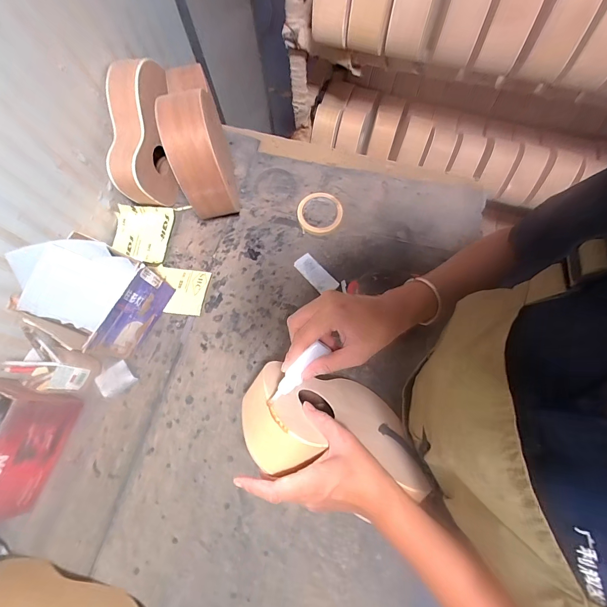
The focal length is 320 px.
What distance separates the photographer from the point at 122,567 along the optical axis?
21.05 inches

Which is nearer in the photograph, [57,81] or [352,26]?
[57,81]

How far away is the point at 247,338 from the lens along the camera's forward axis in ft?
2.10

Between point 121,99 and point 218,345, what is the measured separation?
47.8 cm

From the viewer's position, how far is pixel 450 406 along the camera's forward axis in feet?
0.88

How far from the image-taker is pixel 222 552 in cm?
53.5

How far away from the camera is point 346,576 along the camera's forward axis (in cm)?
51.7

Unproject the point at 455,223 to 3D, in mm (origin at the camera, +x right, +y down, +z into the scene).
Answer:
(332, -176, 693)

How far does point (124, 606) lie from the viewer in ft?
1.65

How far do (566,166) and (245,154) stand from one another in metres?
0.81

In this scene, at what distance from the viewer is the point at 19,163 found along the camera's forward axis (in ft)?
1.65

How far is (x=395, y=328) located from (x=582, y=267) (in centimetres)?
16.9

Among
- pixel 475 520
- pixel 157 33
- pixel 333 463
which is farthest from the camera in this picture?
pixel 157 33

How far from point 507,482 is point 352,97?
967 millimetres

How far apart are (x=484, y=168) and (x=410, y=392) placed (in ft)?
2.21

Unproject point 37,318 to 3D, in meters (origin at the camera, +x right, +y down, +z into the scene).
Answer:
(-0.466, 0.026, 0.559)

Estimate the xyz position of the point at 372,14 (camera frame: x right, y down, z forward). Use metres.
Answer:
(0.123, -0.513, 0.560)

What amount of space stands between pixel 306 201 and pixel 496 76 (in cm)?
44.1

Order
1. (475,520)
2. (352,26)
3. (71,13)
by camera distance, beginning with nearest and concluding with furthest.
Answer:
(475,520) < (71,13) < (352,26)

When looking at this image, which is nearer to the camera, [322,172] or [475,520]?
[475,520]

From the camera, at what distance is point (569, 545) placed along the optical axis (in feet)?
0.59

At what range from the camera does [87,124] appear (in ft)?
1.94
